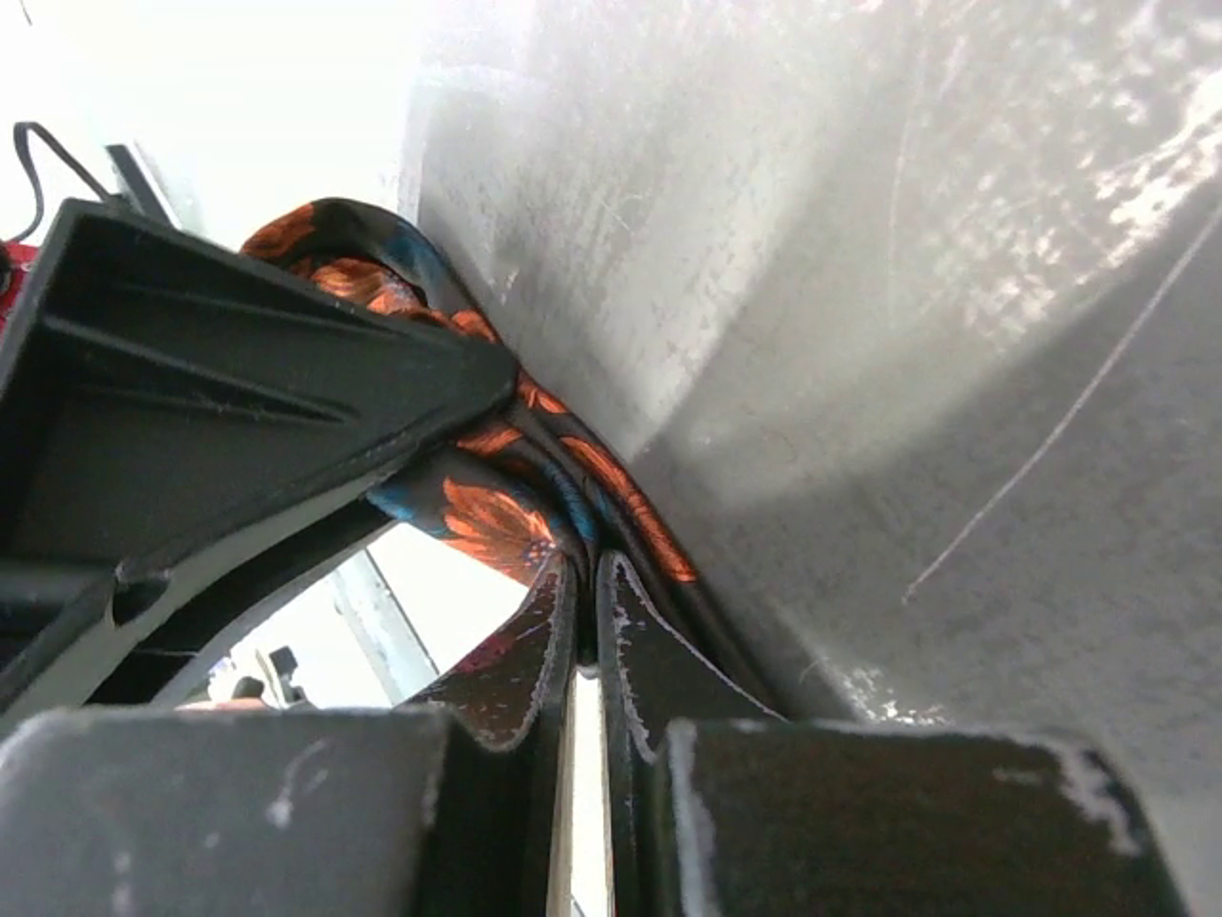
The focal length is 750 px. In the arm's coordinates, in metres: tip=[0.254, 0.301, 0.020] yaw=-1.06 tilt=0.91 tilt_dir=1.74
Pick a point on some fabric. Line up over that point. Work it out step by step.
Fabric: pixel (527, 488)
Going straight down, the gripper lands at: (622, 549)
Gap right in the picture ≈ -0.011 m
Gap up in the picture ≈ 0.015 m
Picture right, in the arm's axes = (cos(yaw), sin(yaw)) = (cos(-1.06), sin(-1.06)) = (0.489, -0.872)
Picture up, in the arm's axes = (-sin(yaw), cos(yaw)) = (0.872, 0.489)
Move = gap right × picture right + gap up × picture up = -0.011 × (0.489, -0.872) + 0.015 × (0.872, 0.489) = (0.008, 0.017) m
Goal = tip + move = (0.254, 0.301) + (0.008, 0.017) = (0.262, 0.318) m
Length of the move = √(0.008² + 0.017²) = 0.019 m
Lined up already (within 0.02 m)? 0.019 < 0.02, so yes
